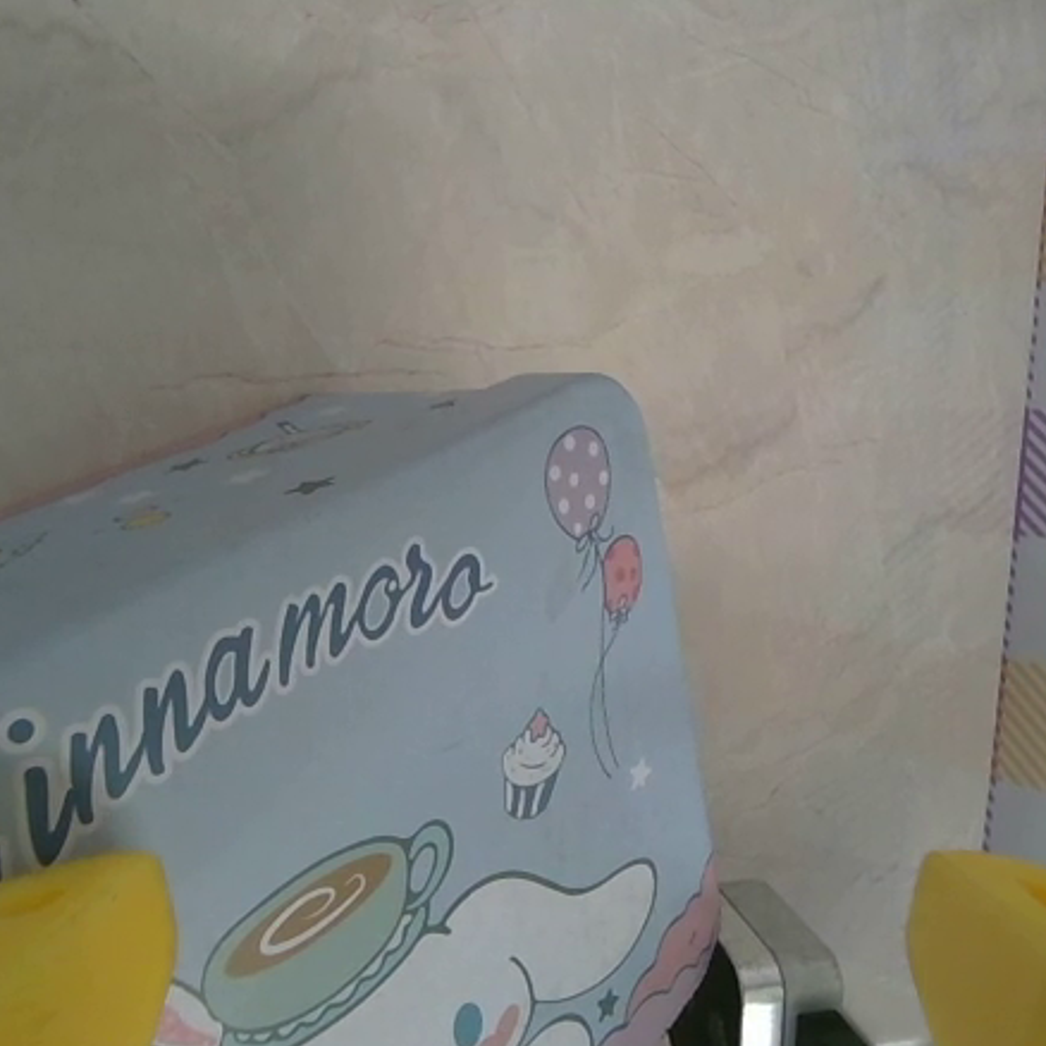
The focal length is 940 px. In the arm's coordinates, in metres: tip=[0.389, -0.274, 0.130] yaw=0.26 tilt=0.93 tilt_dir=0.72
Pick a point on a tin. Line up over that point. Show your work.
Tin: pixel (261, 686)
Where the gripper would land: (326, 821)
Offset right in the picture ≈ -0.009 m
Offset up in the picture ≈ 0.018 m
Picture right, in the arm's axes = (cos(yaw), sin(yaw)) = (cos(0.26), sin(0.26)) = (0.966, 0.257)
Picture up, in the arm's axes = (-sin(yaw), cos(yaw)) = (-0.257, 0.966)
Move = offset right * picture right + offset up * picture up = -0.009 * (0.966, 0.257) + 0.018 * (-0.257, 0.966) = (-0.013, 0.015) m
Goal = tip + move = (0.389, -0.274) + (-0.013, 0.015) = (0.376, -0.259) m
Distance to move = sqrt((-0.013)^2 + 0.015^2) = 0.01985 m
Lined up before moving (within 0.02 m)? 0.01985 < 0.02, so yes
